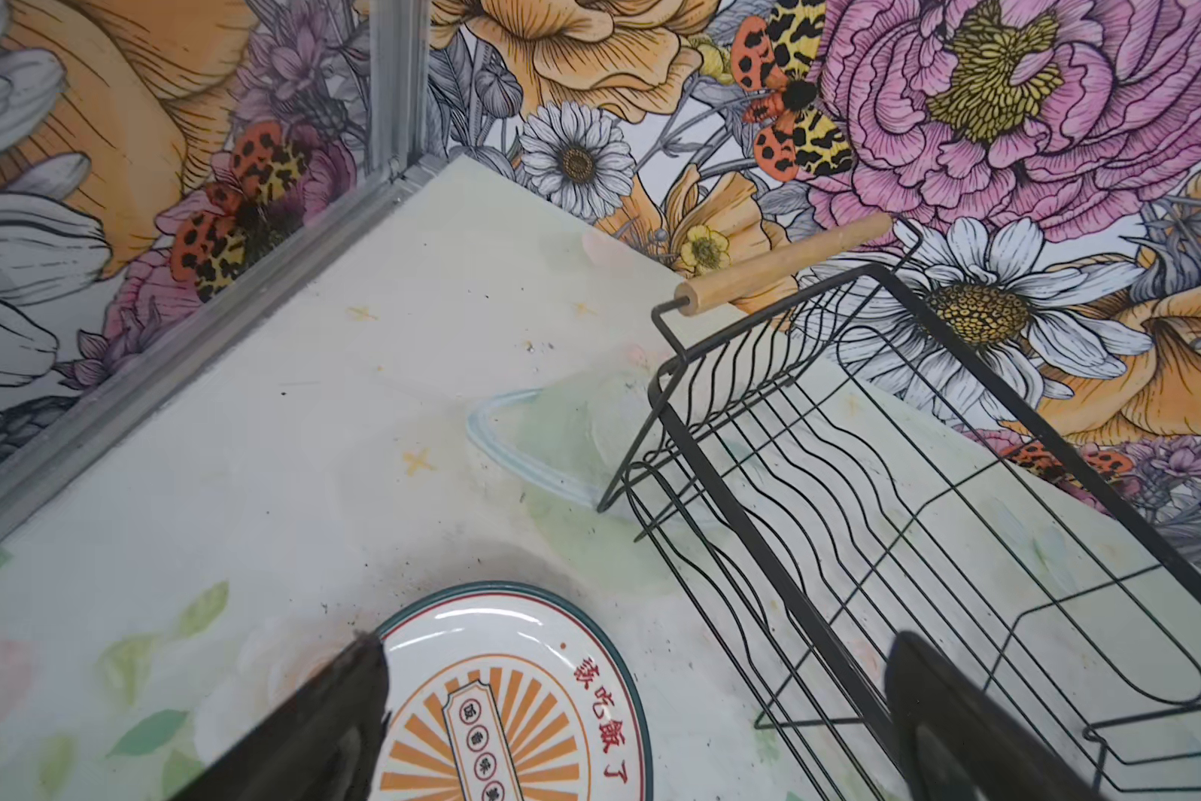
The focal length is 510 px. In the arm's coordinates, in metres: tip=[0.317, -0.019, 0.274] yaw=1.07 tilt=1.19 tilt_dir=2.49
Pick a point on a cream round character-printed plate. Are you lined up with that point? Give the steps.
Cream round character-printed plate: at (515, 759)
Spot straight below the gripper: (472, 776)
Error right in the image ≈ 0.021 m
Error up in the image ≈ 0.007 m
Image right, in the arm's axes = (cos(yaw), sin(yaw)) = (cos(1.07), sin(1.07)) = (0.480, 0.877)
Image up, in the arm's axes = (-sin(yaw), cos(yaw)) = (-0.877, 0.480)
Move = error right * image right + error up * image up = 0.021 * (0.480, 0.877) + 0.007 * (-0.877, 0.480) = (0.004, 0.022) m
New position = tip + move = (0.317, -0.019) + (0.004, 0.022) = (0.321, 0.003) m
Distance to move = sqrt(0.004^2 + 0.022^2) = 0.022 m
Lined up (within 0.02 m)? 0.022 >= 0.02, so no
